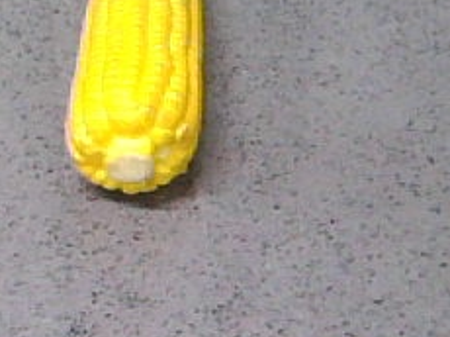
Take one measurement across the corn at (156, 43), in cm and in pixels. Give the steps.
Real size ≈ 4.7 cm
Endpoints: (83, 33), (203, 50)
Apparent size = sqrt((203 - 83)^2 + (50 - 33)^2) = 121 px
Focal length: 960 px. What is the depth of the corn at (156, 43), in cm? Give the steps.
Distance from the camera = focal length * real size / apparent size = 960 * 4.7 / 121 = 37.3 cm
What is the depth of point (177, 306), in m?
0.338
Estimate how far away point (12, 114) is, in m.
0.404
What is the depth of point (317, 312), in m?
0.335
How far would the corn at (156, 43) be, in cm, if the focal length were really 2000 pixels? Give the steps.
Distance from the camera = focal length * real size / apparent size = 2000 * 4.7 / 121 = 77.7 cm
